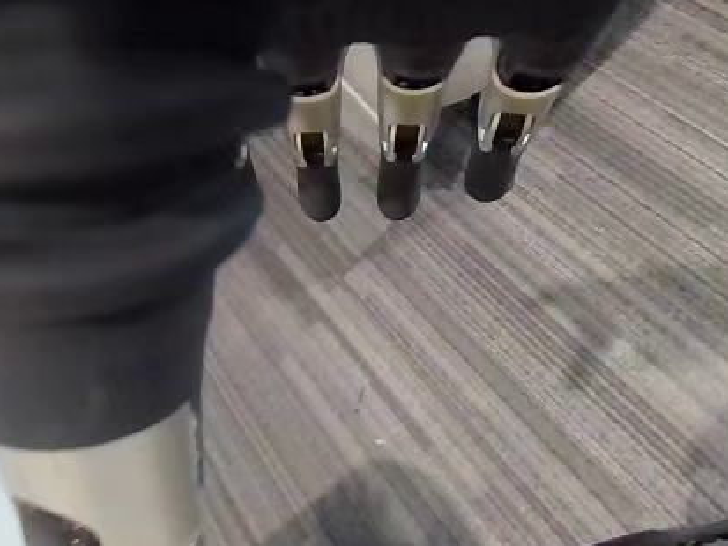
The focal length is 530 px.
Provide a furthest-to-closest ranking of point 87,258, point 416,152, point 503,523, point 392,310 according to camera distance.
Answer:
1. point 392,310
2. point 503,523
3. point 416,152
4. point 87,258

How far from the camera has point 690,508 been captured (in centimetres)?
50.8

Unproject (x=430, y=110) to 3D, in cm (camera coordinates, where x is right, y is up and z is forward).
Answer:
(1.8, 4.4, 15.7)

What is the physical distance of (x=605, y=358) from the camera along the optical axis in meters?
0.584

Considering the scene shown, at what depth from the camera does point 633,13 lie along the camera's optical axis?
70.6cm

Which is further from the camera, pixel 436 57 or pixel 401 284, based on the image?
pixel 401 284

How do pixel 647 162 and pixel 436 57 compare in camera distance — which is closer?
pixel 436 57

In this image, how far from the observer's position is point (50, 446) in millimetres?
53

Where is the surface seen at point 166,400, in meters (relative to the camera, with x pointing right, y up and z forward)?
(-0.023, -0.015, 0.060)

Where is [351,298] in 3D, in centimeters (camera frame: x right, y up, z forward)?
(-1.9, -3.4, 73.8)

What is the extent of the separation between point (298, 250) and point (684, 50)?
0.515 meters

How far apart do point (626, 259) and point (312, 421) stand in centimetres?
41.8

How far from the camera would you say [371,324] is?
0.713 metres

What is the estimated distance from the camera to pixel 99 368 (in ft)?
0.172

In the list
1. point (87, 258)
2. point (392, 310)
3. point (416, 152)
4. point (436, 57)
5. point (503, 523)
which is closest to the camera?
point (87, 258)

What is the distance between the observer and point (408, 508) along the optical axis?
24.10 inches

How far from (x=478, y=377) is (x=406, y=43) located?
0.590 m

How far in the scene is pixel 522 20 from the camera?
7.3 cm

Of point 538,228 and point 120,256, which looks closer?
point 120,256

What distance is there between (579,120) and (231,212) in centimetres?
70.4

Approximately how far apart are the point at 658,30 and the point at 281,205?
0.517 meters

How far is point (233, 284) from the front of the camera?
843 millimetres

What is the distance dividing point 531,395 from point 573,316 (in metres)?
0.098
